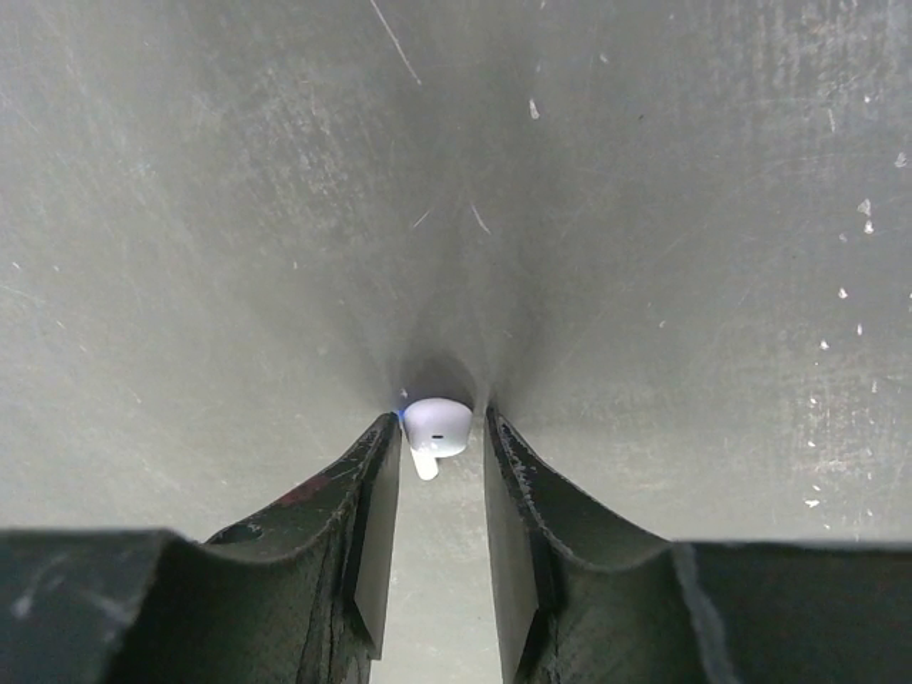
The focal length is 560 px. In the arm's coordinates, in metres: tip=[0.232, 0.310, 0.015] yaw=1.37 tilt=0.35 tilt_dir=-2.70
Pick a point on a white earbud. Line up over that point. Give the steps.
White earbud: pixel (438, 423)
Going straight down, the gripper lands at: (441, 422)
Gap right in the image ≈ 0.000 m
Gap up in the image ≈ 0.002 m
Image right, in the arm's axes = (cos(yaw), sin(yaw)) = (cos(1.37), sin(1.37)) = (0.199, 0.980)
Image up, in the arm's axes = (-sin(yaw), cos(yaw)) = (-0.980, 0.199)
Move = gap right · image right + gap up · image up = 0.000 · (0.199, 0.980) + 0.002 · (-0.980, 0.199) = (-0.002, 0.000) m
Goal = tip + move = (0.232, 0.310) + (-0.002, 0.000) = (0.230, 0.310) m
Distance to move = √((-0.002)² + 0.000²) = 0.002 m
Lined up to begin with (within 0.02 m)? 0.002 < 0.02, so yes
